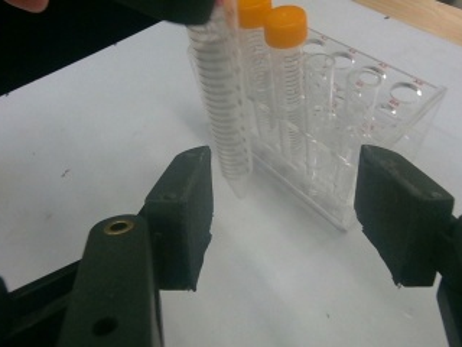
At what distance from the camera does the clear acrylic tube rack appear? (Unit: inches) 7.2
